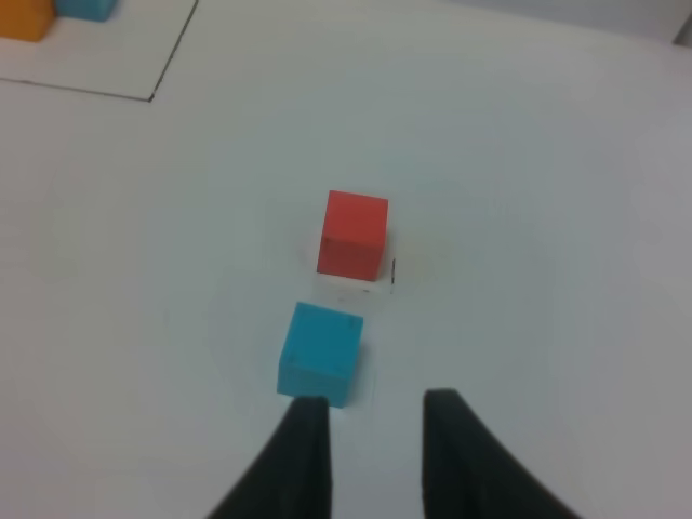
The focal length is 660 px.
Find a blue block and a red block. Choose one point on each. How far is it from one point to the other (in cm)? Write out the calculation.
Blue block: pixel (320, 346), depth ≈ 36.1 cm
Red block: pixel (354, 231), depth ≈ 40.8 cm
Offset across the image ≈ 6.8 cm
Depth offset = 40.8 - 36.1 = 4.7 cm
Distance = √(offset across the image² + depth offset²) = √(6.8² + 4.7²) = 8.3 cm
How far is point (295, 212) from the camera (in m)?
0.463
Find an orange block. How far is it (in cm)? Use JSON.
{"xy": [25, 18], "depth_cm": 52.2}
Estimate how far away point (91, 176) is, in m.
0.456
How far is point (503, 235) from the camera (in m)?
0.477
